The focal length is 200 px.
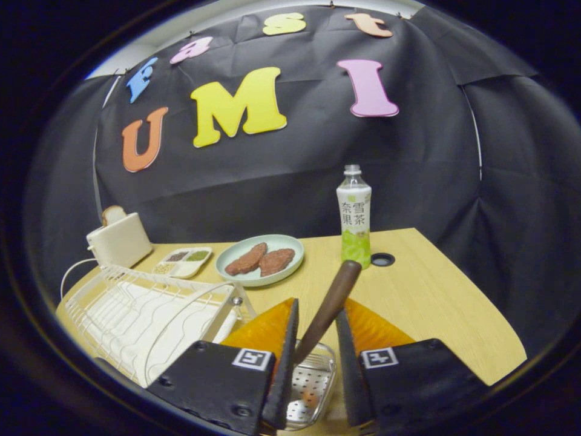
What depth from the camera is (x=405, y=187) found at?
0.549m

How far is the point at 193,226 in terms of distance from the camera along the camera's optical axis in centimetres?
68.6

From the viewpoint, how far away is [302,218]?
0.626 metres

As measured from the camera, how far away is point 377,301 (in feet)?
0.775

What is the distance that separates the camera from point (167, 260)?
0.471 m

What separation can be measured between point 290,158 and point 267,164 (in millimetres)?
75

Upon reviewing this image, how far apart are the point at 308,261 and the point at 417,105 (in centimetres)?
68.2

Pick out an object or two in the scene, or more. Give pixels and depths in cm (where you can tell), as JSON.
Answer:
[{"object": "white wire dish rack", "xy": [148, 314]}, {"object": "white toaster", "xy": [119, 241]}, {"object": "small seasoning tray", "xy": [183, 261], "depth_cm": 46.0}, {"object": "tall drink bottle", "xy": [354, 220], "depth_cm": 30.3}, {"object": "spoon", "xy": [331, 299], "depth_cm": 11.3}, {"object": "perforated metal basket", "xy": [313, 385]}]

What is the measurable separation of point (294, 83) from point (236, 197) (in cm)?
48.5

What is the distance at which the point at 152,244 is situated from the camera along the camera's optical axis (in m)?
0.686

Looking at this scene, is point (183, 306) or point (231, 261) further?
point (231, 261)

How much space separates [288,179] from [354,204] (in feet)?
1.114

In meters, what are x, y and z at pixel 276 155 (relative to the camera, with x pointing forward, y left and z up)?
(0.578, 0.049, 0.222)

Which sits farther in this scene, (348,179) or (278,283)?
(278,283)

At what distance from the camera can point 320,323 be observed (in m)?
0.112

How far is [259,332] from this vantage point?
94 millimetres

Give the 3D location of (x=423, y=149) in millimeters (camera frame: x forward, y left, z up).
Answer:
(499, -433, 270)

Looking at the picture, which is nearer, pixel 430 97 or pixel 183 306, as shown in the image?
pixel 183 306
